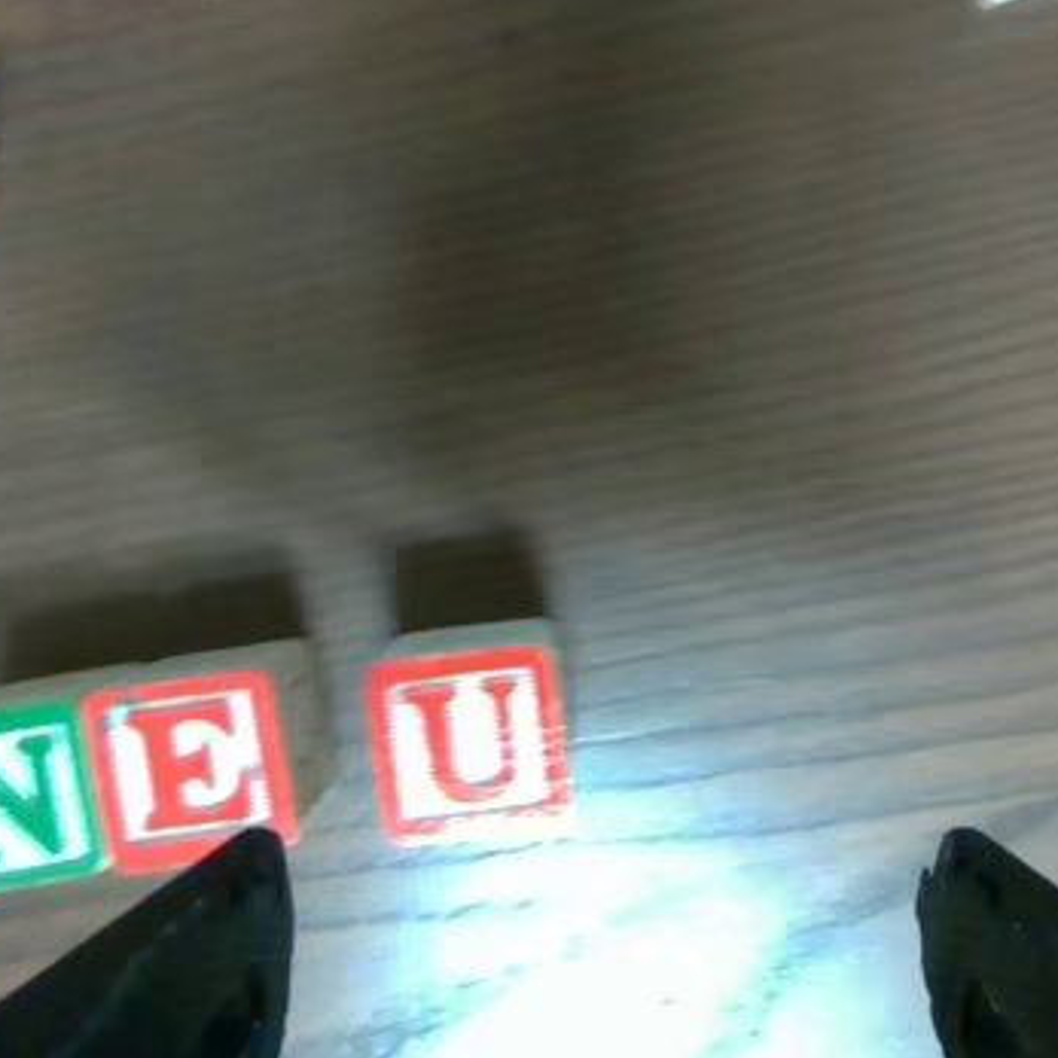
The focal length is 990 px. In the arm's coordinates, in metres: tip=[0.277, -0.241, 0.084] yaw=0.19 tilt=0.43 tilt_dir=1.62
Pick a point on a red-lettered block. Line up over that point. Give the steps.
Red-lettered block: pixel (464, 684)
Spot straight below the gripper: (569, 737)
Offset right in the image ≈ -0.017 m
Offset up in the image ≈ 0.008 m
Image right, in the arm's axes = (cos(yaw), sin(yaw)) = (cos(0.19), sin(0.19)) = (0.982, 0.189)
Image up, in the arm's axes = (-sin(yaw), cos(yaw)) = (-0.189, 0.982)
Move = offset right · image right + offset up · image up = -0.017 · (0.982, 0.189) + 0.008 · (-0.189, 0.982) = (-0.018, 0.005) m
New position = tip + move = (0.277, -0.241) + (-0.018, 0.005) = (0.259, -0.236) m
Length of the move = √((-0.018)² + 0.005²) = 0.019 m
Lined up already (within 0.02 m)? 0.019 < 0.02, so yes
